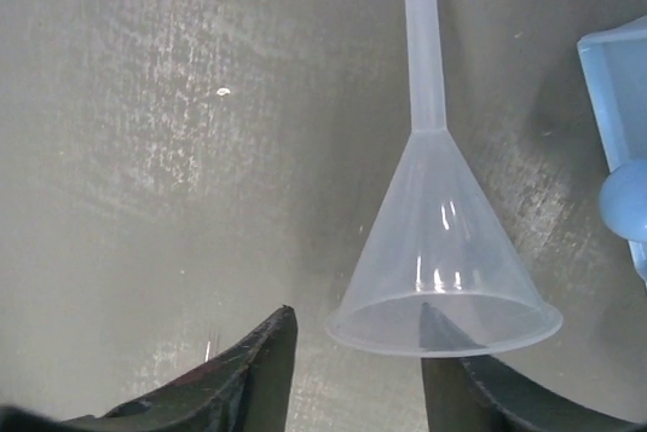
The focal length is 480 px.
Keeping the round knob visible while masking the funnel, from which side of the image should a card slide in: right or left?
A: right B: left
B
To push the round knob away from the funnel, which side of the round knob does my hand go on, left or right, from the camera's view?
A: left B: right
A
